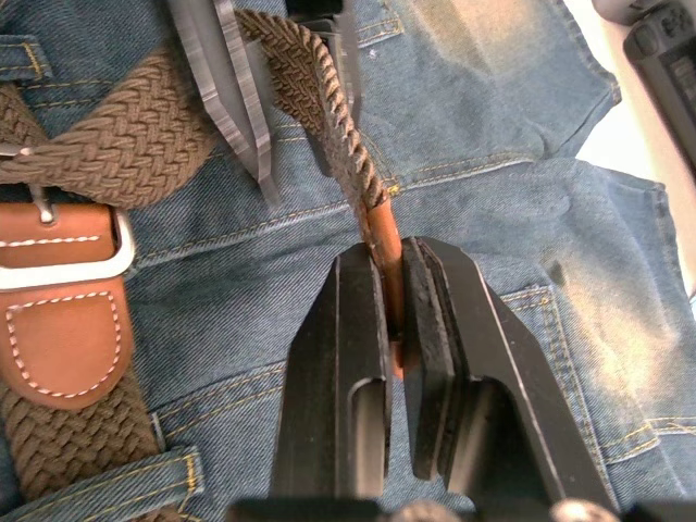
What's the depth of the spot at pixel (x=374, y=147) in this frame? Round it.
Roughly 20 cm
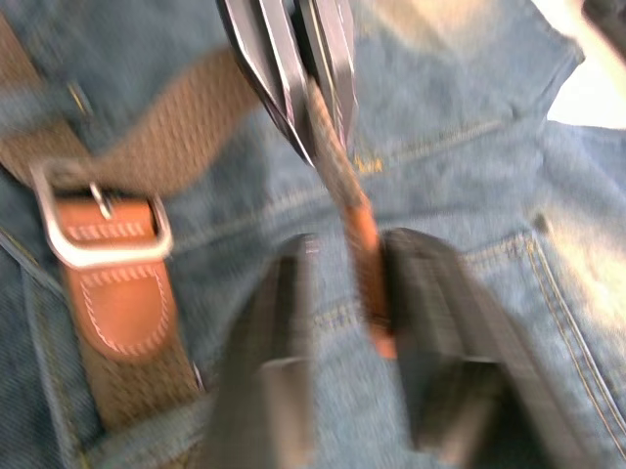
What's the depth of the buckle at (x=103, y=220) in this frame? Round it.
Roughly 12 cm
